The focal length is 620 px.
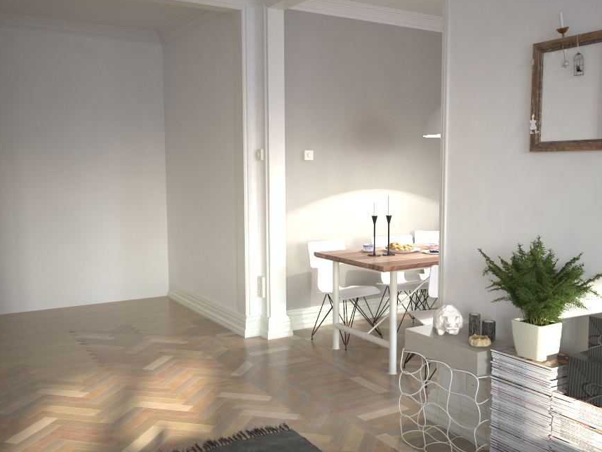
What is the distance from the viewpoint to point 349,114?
5.48m

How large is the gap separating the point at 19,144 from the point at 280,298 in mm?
2982

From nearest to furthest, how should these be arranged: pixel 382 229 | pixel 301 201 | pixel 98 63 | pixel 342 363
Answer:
pixel 342 363
pixel 301 201
pixel 382 229
pixel 98 63

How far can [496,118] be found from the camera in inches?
115

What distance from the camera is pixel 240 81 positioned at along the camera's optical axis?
4.99 meters

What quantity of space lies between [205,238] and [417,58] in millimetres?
2595

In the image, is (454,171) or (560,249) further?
(454,171)

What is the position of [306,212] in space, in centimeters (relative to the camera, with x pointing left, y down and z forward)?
(-5, -12, 534)

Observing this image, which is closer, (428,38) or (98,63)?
(428,38)

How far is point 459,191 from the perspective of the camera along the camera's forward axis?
10.3 ft

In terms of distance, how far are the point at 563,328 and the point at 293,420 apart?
1569mm

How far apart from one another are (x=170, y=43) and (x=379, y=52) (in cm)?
220

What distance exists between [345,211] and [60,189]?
2.85 meters

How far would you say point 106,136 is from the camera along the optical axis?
6.39m

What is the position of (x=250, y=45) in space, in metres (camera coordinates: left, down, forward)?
(0.40, -1.43, 4.96)

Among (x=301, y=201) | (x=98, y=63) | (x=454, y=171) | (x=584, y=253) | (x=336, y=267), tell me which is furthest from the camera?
(x=98, y=63)

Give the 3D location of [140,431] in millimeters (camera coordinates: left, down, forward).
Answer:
(842, 1079, 3291)

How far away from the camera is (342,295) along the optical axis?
4741mm

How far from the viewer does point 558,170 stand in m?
2.63

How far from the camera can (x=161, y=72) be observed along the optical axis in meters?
6.62

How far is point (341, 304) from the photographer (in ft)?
18.3

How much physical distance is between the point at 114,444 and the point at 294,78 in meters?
3.21

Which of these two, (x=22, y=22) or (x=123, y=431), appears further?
(x=22, y=22)
